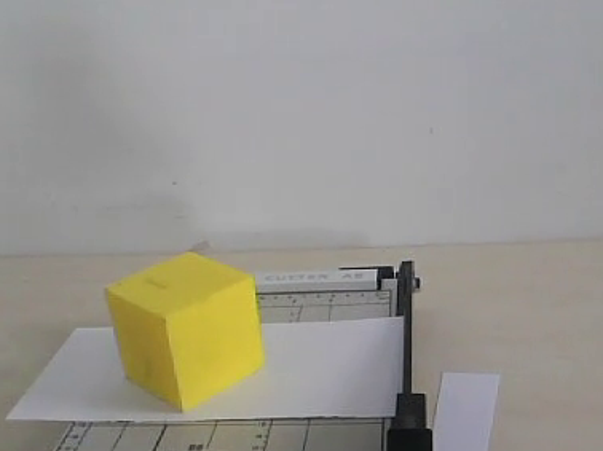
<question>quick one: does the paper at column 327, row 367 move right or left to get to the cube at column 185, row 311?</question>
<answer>left</answer>
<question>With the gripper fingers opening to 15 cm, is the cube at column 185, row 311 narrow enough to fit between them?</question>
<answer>yep</answer>
